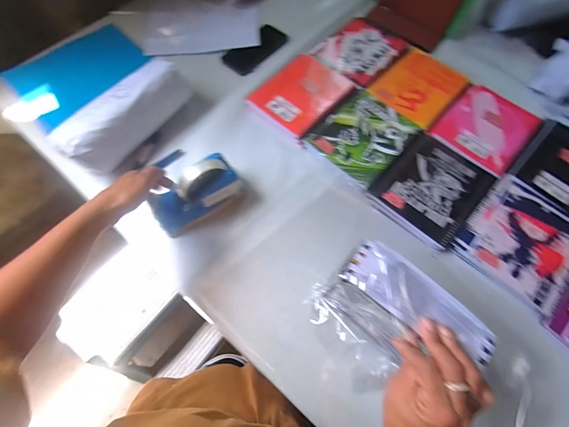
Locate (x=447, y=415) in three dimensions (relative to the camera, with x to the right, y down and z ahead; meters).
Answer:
(0.132, 0.163, 0.229)

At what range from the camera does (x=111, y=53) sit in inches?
27.04

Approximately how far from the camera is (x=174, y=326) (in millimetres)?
1199

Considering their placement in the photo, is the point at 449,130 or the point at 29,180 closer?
the point at 449,130

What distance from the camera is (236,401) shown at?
39.9 centimetres

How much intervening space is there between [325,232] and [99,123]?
0.446m

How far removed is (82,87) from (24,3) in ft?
0.943

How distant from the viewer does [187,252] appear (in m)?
0.512

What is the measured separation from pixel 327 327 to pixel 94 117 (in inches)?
21.39

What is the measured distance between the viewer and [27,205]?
3.308 feet

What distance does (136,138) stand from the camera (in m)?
0.557

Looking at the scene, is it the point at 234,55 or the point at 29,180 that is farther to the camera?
the point at 29,180

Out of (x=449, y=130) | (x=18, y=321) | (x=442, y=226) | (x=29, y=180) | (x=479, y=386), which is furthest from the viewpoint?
(x=29, y=180)

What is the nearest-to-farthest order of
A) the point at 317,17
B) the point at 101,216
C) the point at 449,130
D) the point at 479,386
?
the point at 479,386
the point at 101,216
the point at 449,130
the point at 317,17

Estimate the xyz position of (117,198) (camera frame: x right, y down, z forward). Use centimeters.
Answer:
(-21.1, -1.9, 35.8)

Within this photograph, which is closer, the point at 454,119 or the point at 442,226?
the point at 442,226

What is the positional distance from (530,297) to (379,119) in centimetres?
41.5

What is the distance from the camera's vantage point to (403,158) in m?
0.554

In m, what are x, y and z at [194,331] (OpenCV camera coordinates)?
(-0.321, 0.420, 1.011)

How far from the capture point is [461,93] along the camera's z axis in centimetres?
63.1

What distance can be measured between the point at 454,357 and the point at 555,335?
33.4 cm

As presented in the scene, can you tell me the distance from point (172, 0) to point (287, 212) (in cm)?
65.5

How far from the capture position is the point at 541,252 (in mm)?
487
